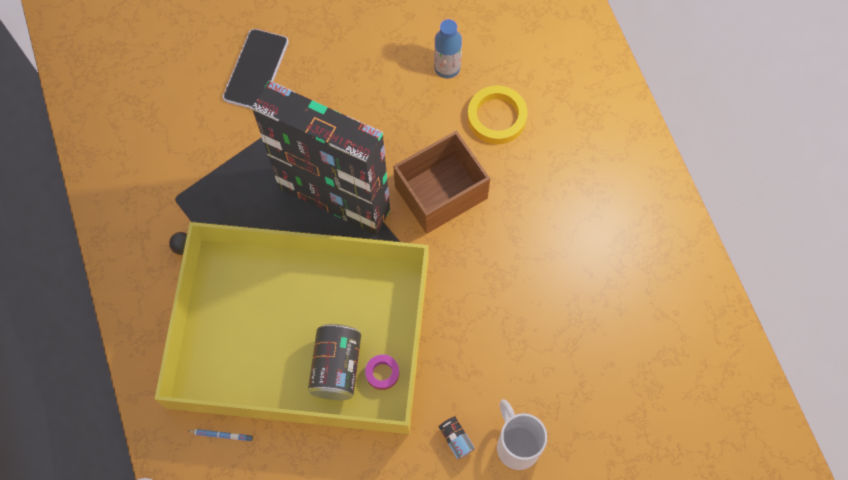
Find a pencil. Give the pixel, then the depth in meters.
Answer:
(222, 434), 1.667 meters

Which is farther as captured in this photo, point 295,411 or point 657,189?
point 657,189

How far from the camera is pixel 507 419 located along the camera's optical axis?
1.652 metres

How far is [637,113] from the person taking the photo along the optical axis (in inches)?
73.85

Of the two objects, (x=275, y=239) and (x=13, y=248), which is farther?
(x=13, y=248)

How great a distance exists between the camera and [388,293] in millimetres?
1755

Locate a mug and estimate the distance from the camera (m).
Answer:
[520,438], 1.667 m

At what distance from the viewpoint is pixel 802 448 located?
5.454ft

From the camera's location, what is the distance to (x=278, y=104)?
5.061 feet

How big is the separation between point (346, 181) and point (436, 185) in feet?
0.803

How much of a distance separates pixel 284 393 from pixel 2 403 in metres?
0.430

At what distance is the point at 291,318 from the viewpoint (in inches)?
68.53

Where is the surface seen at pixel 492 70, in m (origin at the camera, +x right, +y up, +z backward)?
(0.126, 0.313, -1.909)

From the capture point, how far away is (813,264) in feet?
8.208

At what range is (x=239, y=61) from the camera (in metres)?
1.909

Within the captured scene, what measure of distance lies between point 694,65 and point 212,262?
58.81 inches

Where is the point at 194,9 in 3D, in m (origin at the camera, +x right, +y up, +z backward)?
(-0.435, 0.437, -1.959)

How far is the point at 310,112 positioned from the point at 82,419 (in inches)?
33.53

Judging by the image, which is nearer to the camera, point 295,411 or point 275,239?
point 295,411
